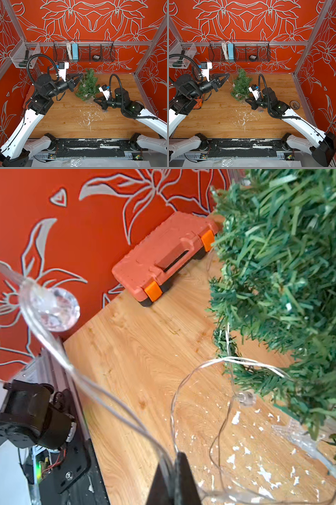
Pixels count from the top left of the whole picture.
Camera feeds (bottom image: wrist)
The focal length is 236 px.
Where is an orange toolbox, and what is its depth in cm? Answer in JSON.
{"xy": [165, 258], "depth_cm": 59.7}
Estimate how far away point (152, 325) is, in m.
0.559
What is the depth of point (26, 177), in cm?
51.4
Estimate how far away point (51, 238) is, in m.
0.589
